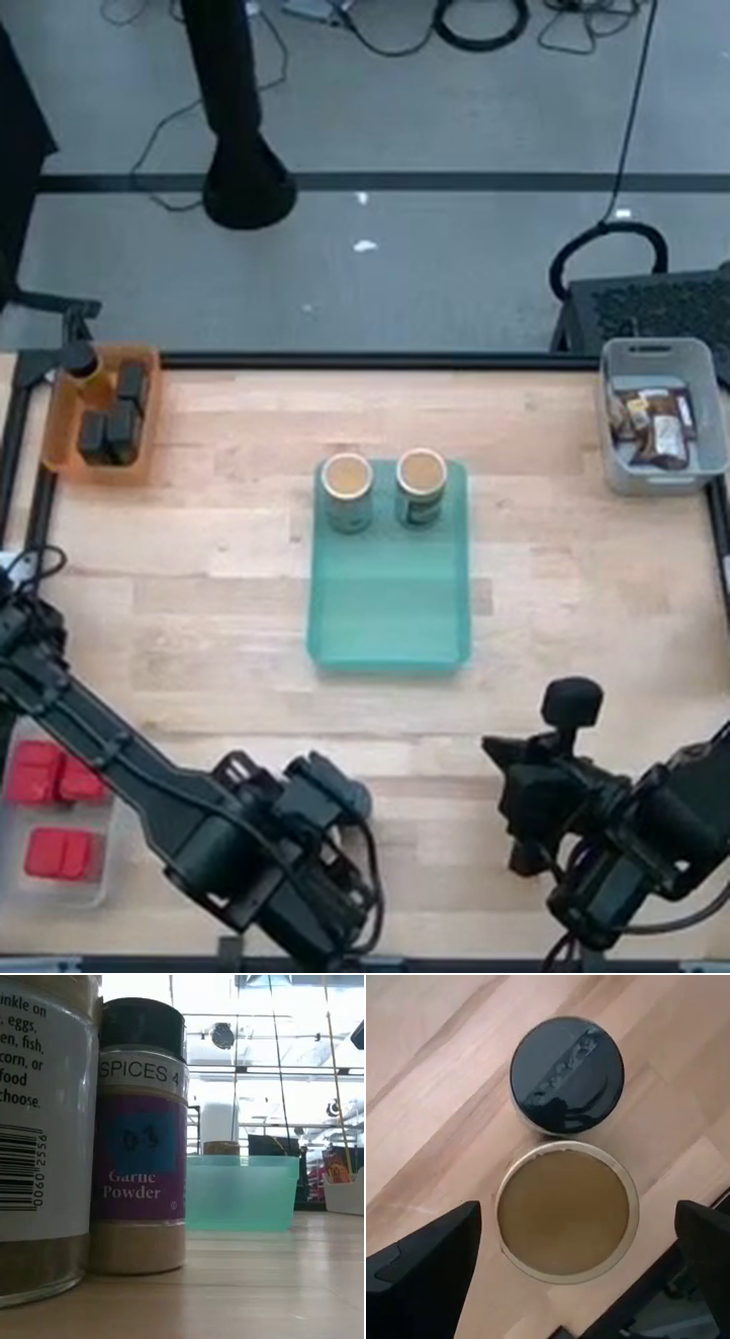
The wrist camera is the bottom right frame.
- Jaw opening for the black-lidded jar seen at (x=566, y=1074)?
A: 2.7 cm B: 4.4 cm C: 7.1 cm
- B: 4.4 cm
- How far is the tan-topped jar seen at (x=567, y=1210) from where the picture was taken?
A: 13.4 cm B: 22.2 cm C: 4.9 cm D: 8.1 cm
- A: 13.4 cm
